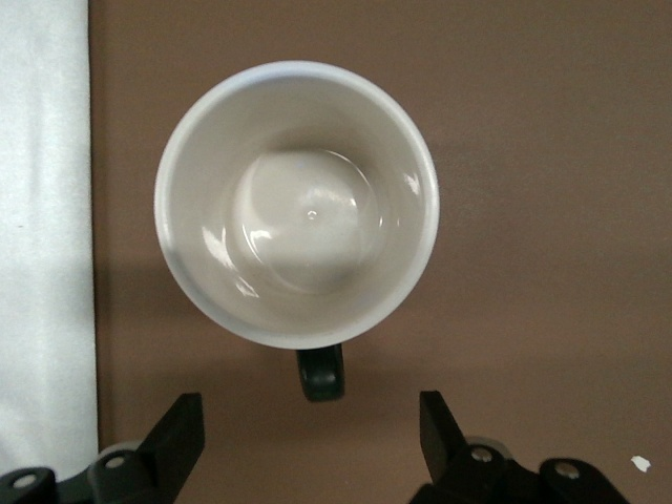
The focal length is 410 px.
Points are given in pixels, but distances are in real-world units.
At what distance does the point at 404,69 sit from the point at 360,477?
0.23m

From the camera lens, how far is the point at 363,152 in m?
0.20

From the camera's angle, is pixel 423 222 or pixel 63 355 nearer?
pixel 423 222

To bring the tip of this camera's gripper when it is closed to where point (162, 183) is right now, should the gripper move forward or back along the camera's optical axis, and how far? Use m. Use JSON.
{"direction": "back", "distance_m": 0.028}

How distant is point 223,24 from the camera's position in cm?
21.5

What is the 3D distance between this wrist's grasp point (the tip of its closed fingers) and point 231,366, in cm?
7.8

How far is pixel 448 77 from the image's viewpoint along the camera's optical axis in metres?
0.22

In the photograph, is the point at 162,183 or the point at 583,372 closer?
the point at 162,183

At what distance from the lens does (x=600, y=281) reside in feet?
0.73

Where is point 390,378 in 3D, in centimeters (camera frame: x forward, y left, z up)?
(22.5, -2.9, -6.9)

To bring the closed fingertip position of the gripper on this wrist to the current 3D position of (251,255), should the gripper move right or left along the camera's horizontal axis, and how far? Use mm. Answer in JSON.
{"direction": "left", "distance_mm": 36}

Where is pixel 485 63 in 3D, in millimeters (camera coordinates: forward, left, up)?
(216, -79, 102)

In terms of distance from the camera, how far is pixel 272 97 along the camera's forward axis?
14.9 cm

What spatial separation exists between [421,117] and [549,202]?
84 mm

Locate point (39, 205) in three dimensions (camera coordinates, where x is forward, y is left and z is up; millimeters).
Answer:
(217, 161, 26)

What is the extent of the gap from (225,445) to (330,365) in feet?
0.35

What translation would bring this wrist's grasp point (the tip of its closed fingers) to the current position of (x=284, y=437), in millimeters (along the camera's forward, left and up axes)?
(63, 20, -43)

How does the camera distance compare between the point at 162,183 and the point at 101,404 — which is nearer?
the point at 162,183

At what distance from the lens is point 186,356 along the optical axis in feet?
0.73

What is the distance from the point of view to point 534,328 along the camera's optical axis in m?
0.22

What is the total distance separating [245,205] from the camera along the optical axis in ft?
0.71

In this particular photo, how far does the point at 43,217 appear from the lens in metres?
0.22

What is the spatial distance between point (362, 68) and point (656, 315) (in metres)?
0.21

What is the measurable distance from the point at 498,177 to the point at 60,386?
266 mm

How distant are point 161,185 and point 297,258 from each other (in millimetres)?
96
